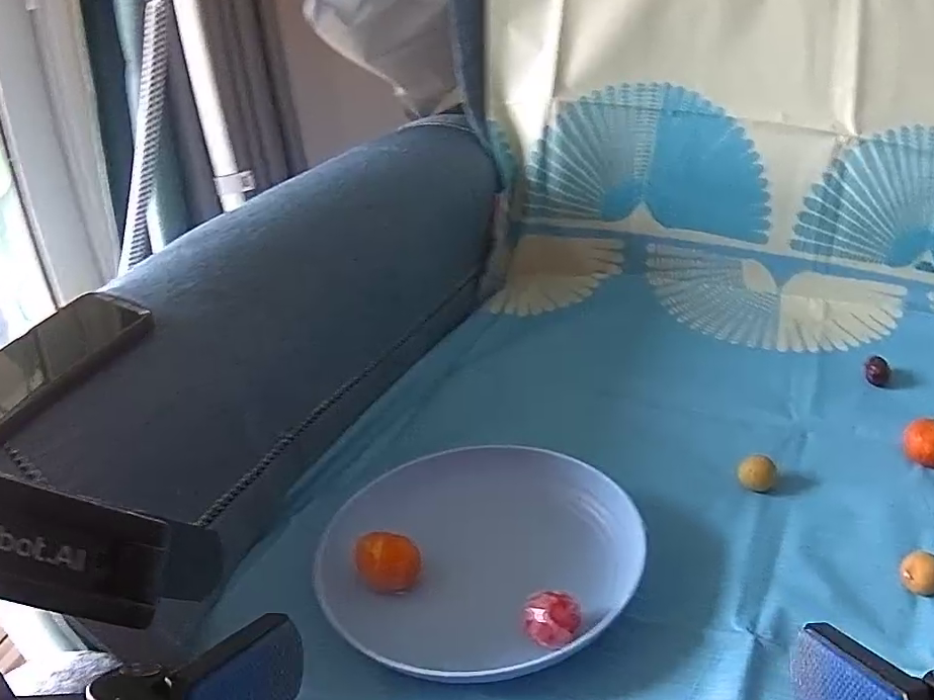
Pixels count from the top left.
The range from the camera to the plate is 484 mm.
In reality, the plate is 196 mm wide.
